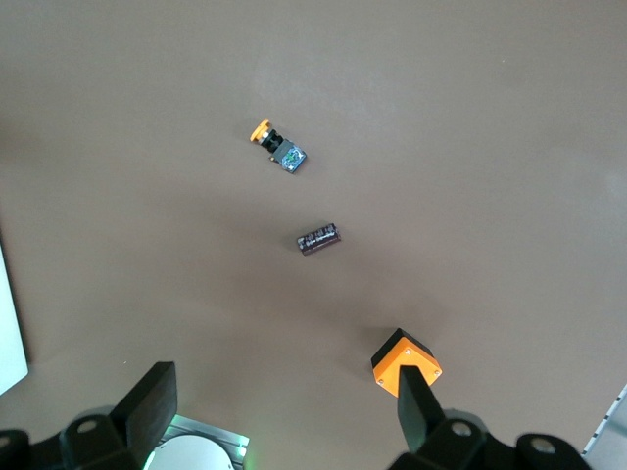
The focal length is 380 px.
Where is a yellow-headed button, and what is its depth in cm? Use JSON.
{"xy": [278, 145], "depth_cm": 53.8}
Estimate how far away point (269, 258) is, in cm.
60.1
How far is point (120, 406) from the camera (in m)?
0.12
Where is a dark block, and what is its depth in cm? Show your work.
Position in the image: (320, 239)
Endpoints: (298, 248), (337, 231)
Apparent size = √((337 − 298)² + (248 − 231)²) = 43 px
True size ≈ 6.4 cm
Depth = focal length × true size / apparent size = 380 × 6.4 / 43 = 56.6 cm
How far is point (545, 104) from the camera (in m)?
0.55
